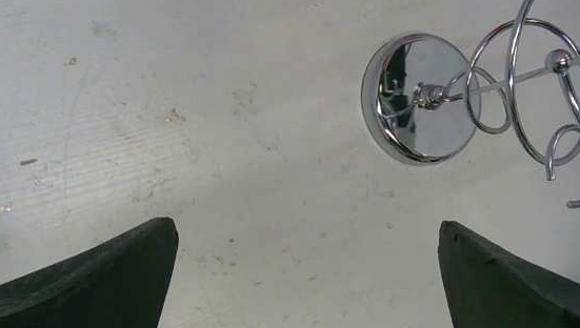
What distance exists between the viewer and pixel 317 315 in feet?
1.522

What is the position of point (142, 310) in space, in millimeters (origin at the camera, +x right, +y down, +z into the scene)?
(-39, 39, 124)

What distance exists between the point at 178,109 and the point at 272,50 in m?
0.110

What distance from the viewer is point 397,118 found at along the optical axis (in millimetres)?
479

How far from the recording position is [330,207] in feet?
1.552

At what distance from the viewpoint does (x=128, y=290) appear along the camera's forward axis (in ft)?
0.380

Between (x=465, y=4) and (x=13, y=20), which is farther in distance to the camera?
(x=465, y=4)

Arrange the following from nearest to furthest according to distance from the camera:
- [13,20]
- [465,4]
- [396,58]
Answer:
[13,20] < [396,58] < [465,4]

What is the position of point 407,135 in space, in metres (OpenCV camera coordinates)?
(0.127, -0.031, 0.483)

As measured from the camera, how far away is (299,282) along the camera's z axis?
460 mm

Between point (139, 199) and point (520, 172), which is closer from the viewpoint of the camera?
point (139, 199)

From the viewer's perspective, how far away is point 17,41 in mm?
395

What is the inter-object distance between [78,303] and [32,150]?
350 millimetres

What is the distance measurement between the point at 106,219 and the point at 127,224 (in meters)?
0.018

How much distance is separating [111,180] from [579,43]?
0.604 metres

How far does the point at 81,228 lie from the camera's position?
0.403 m

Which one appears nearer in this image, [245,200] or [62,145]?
[62,145]

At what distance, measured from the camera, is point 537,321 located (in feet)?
0.252

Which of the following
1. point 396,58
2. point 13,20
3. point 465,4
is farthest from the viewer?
point 465,4

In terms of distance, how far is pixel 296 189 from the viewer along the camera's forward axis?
46.3 cm

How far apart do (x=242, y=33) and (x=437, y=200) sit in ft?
0.921

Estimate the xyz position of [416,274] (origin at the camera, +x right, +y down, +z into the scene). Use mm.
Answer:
(143, 125, 501)

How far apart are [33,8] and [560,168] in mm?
613
